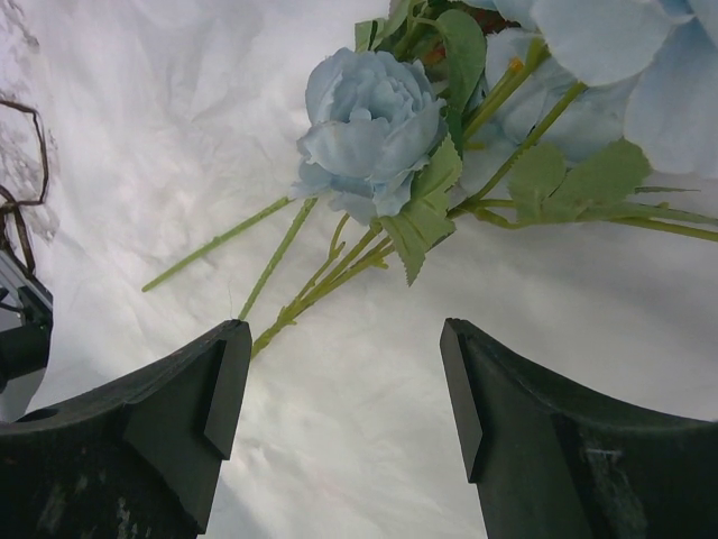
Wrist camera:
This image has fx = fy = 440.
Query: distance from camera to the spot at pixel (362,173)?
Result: 141 millimeters.
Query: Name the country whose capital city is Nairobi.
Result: Nairobi is the capital of Kenya.
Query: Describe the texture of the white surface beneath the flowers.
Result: The white surface looks slightly wrinkled, with soft creases across it.
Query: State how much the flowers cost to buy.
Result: The photo doesn't show what the flowers cost, so I can't tell.
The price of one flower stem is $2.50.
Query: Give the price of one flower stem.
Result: $2.50
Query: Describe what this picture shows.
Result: Pale blue artificial-looking flowers with green stems and leaves lie on a wrinkled white surface, with two dark gripper fingers at the bottom of the view.
